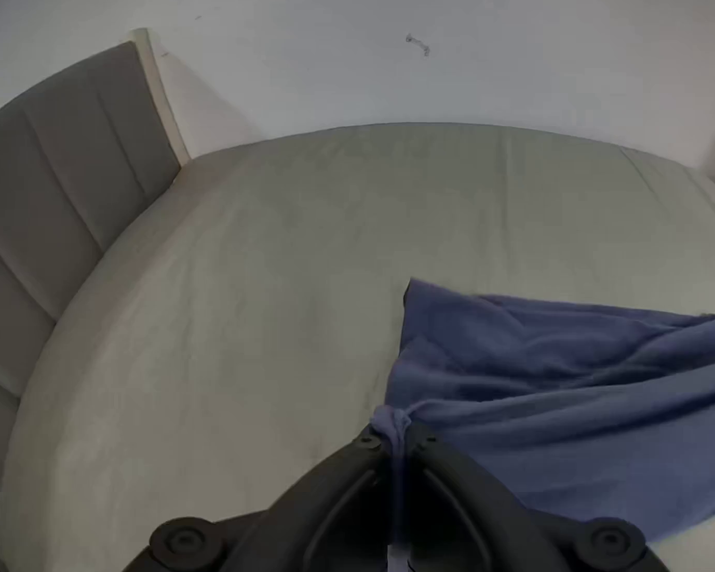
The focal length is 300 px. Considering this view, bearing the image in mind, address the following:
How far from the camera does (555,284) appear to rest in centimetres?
21.9

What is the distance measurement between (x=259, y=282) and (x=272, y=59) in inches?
20.10

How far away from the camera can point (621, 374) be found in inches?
5.62

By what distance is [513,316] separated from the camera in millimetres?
193

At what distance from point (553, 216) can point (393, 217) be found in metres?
0.186

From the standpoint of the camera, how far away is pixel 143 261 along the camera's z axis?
35.8cm

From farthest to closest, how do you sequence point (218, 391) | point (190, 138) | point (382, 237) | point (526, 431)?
1. point (190, 138)
2. point (382, 237)
3. point (218, 391)
4. point (526, 431)

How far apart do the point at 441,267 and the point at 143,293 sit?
13.57 inches

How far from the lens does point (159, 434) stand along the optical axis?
7.34 inches

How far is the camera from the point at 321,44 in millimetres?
452

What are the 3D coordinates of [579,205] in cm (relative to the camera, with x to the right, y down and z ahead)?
(27.5, -10.5, 29.1)

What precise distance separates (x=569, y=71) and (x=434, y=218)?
1.591 feet

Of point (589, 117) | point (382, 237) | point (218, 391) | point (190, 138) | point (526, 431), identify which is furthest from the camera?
point (190, 138)

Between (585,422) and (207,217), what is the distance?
1.576 ft

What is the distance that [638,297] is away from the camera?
0.191 meters

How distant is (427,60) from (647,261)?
1.647 ft

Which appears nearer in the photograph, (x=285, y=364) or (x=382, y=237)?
(x=285, y=364)

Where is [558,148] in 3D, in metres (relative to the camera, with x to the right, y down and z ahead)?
(0.348, -0.251, 0.405)

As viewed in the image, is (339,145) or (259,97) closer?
(339,145)

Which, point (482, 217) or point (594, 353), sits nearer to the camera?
point (594, 353)

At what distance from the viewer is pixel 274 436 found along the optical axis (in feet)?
0.582

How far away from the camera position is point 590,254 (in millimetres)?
235

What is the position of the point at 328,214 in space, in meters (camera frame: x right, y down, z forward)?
(-0.034, -0.082, 0.336)
